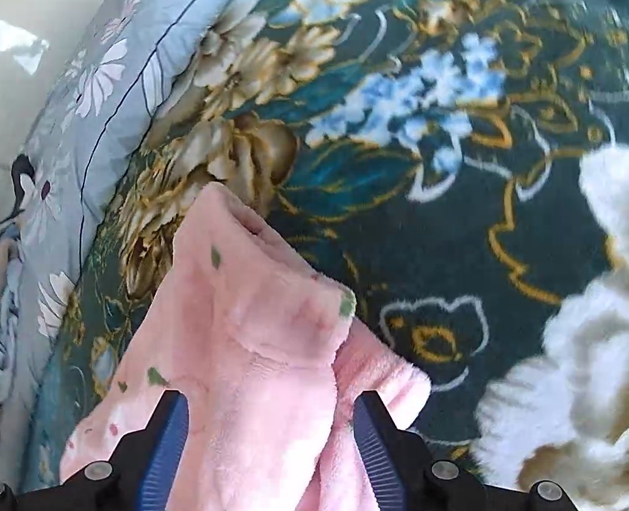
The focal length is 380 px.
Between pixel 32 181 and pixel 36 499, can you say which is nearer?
pixel 36 499

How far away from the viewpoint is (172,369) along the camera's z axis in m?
0.184

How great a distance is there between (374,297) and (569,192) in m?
0.115

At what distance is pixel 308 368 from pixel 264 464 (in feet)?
0.145

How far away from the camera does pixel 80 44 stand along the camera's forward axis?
0.893 metres

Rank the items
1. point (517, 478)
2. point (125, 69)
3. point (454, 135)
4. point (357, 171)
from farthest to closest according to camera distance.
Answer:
1. point (125, 69)
2. point (357, 171)
3. point (454, 135)
4. point (517, 478)

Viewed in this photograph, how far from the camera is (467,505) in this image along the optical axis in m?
0.061

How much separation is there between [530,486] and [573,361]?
0.057m

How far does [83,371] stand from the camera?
0.383m

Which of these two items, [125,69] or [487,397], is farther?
[125,69]

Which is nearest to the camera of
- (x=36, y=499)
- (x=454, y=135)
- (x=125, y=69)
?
(x=36, y=499)

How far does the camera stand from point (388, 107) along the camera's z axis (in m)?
0.218

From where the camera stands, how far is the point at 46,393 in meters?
0.459

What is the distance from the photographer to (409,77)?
8.36 inches

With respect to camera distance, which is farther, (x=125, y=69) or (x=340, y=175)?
(x=125, y=69)

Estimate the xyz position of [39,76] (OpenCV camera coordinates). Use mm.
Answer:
(-1175, -861, 1200)

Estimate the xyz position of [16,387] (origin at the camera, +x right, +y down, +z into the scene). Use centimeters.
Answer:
(-52.0, 21.9, 47.1)

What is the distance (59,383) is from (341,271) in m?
0.474

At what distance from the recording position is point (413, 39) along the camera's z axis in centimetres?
21.7

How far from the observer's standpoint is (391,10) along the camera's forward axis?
0.764ft

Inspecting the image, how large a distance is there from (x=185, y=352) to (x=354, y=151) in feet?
0.503

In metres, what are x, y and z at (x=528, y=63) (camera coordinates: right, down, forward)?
(0.122, -0.110, 0.165)

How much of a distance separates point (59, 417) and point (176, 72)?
0.502m
